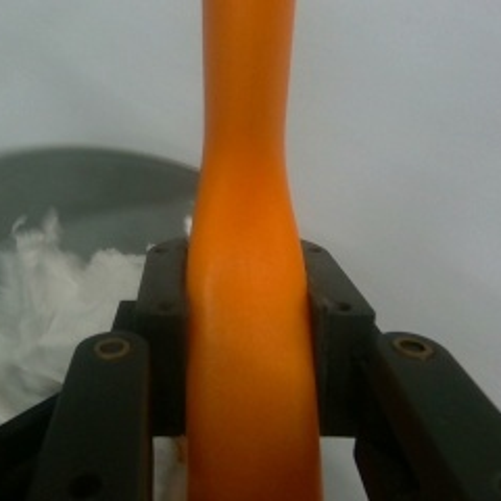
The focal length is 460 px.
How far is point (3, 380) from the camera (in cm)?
16.8
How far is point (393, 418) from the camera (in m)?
0.061
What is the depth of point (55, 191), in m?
0.192
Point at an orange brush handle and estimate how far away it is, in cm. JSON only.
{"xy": [253, 433], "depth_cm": 7.1}
